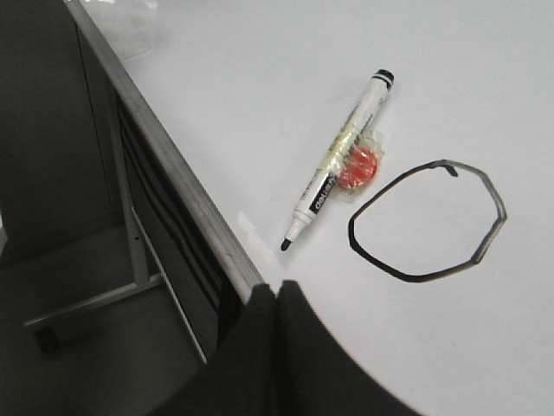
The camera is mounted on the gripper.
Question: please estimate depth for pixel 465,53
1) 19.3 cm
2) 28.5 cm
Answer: 2) 28.5 cm

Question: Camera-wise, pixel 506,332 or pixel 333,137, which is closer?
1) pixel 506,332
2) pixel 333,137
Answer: 1) pixel 506,332

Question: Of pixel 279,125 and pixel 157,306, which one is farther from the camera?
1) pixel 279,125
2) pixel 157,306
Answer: 2) pixel 157,306

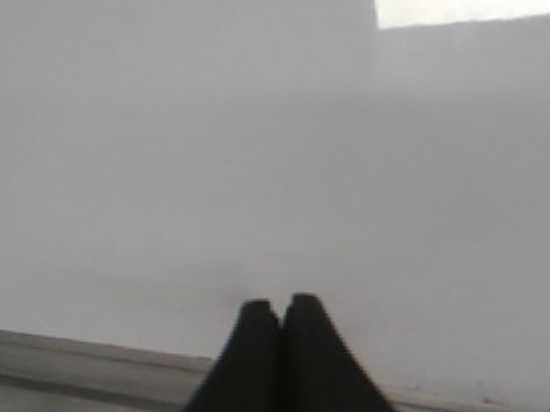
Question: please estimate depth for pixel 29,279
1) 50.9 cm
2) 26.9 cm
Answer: 2) 26.9 cm

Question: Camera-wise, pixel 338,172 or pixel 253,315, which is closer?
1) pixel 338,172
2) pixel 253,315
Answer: 2) pixel 253,315

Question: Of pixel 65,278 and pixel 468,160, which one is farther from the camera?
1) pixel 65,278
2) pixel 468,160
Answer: 1) pixel 65,278

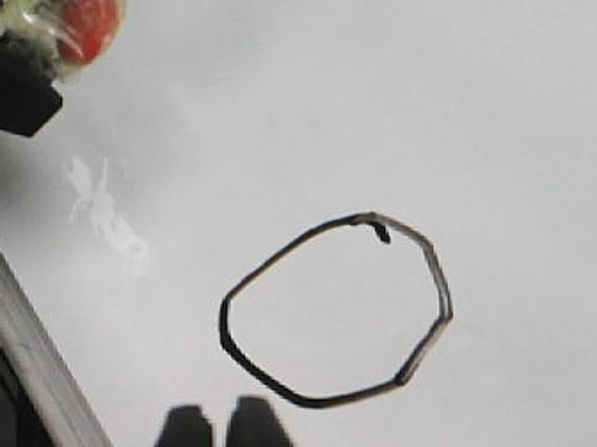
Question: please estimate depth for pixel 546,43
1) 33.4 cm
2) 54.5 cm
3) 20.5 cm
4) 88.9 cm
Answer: 1) 33.4 cm

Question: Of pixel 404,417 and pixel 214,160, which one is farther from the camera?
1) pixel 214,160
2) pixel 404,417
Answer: 1) pixel 214,160

